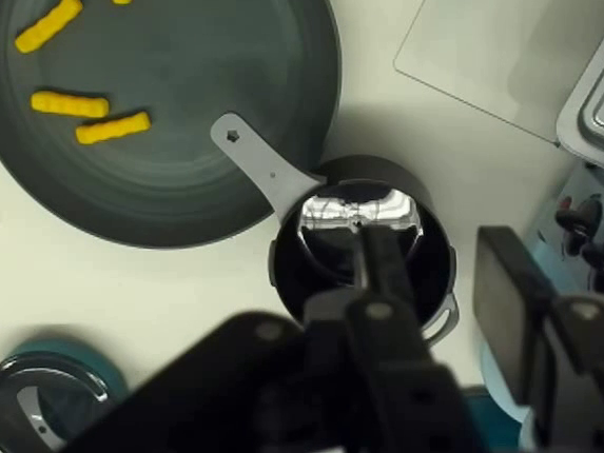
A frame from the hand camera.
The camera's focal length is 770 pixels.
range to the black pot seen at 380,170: 0.520 meters
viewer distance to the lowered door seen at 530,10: 0.513 meters
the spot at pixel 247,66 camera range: 0.531 meters
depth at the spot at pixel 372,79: 0.536 meters
